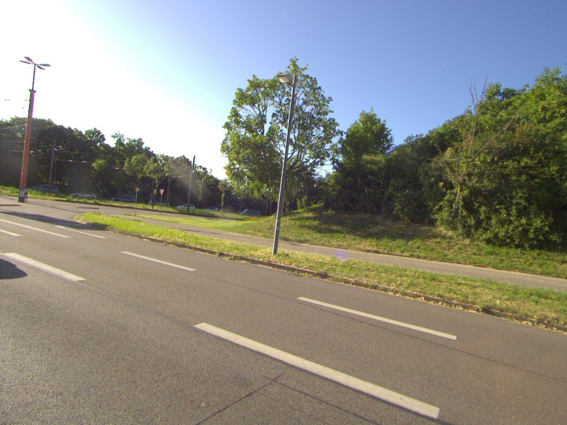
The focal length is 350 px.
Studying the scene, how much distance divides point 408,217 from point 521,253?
5.73 metres

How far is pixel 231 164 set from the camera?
2389 centimetres

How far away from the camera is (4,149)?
60.0 meters

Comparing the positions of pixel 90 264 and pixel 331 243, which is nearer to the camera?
pixel 90 264

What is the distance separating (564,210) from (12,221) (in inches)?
1050

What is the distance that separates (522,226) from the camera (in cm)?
1615

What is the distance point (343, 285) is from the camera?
9452 millimetres

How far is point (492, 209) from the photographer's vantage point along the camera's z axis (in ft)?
56.7

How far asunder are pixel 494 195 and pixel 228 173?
637 inches

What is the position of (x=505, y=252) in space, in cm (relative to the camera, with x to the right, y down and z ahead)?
(958, 167, 1557)

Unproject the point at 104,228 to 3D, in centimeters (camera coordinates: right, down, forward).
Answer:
(-855, 73, 1630)

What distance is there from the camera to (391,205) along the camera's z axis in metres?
21.6

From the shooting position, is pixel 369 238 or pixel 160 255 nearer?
pixel 160 255

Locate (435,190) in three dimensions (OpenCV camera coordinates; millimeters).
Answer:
(8360, -1161, 19702)

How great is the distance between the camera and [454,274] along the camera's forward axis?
11.8 meters

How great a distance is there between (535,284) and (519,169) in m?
8.60

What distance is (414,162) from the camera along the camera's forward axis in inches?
922

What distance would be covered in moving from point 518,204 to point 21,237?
66.6 ft

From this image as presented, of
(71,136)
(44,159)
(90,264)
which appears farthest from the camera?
(71,136)

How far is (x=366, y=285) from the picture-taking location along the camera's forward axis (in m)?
9.56

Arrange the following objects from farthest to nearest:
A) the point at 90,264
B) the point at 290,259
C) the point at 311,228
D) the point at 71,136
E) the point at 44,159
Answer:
the point at 71,136
the point at 44,159
the point at 311,228
the point at 290,259
the point at 90,264

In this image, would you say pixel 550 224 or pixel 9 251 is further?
pixel 550 224

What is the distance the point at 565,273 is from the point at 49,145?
74495mm
